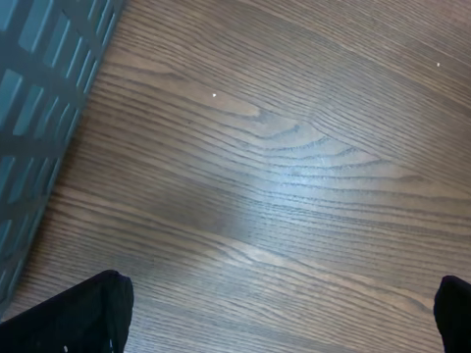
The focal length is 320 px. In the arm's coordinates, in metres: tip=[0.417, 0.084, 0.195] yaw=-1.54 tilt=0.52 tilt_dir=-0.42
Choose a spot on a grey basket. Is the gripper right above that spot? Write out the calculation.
Grey basket: at (36, 39)
Where the gripper would land: (226, 215)
Error right in the image ≈ -0.091 m
Error up in the image ≈ 0.093 m
Image right, in the arm's axes = (cos(yaw), sin(yaw)) = (cos(-1.54), sin(-1.54)) = (0.031, -1.000)
Image up, in the arm's axes = (-sin(yaw), cos(yaw)) = (1.000, 0.031)
Move = error right * image right + error up * image up = -0.091 * (0.031, -1.000) + 0.093 * (1.000, 0.031) = (0.090, 0.094) m
New position = tip + move = (0.417, 0.084) + (0.090, 0.094) = (0.507, 0.178) m
Distance to move = sqrt(0.090^2 + 0.094^2) = 0.130 m
Lined up (within 0.02 m)? 0.130 >= 0.02, so no
